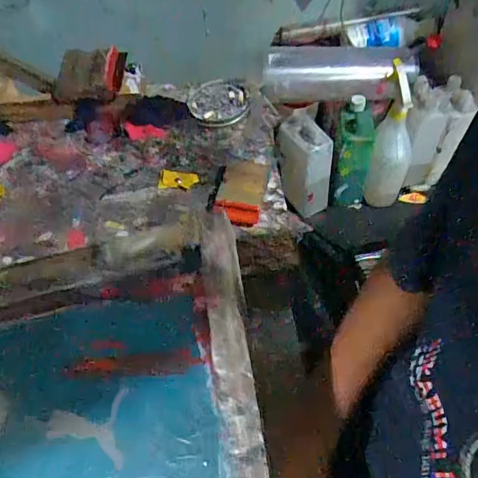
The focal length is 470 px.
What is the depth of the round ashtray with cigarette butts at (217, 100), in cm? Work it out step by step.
Endpoints: (185, 103), (249, 103)
Real span ≈ 10.2 cm
Span in the image = 249 - 185 = 64 px
Depth = focal length · real span / span in the image = 470 · 10.2 / 64 = 74.9 cm
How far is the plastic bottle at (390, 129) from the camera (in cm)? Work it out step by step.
Endpoints: (401, 59), (369, 205)
Real span ≈ 28.3 cm
Span in the image = √((401 - 369)² + (205 - 59)²) = 149 px
Depth = focal length · real span / span in the image = 470 · 28.3 / 149 = 89.3 cm
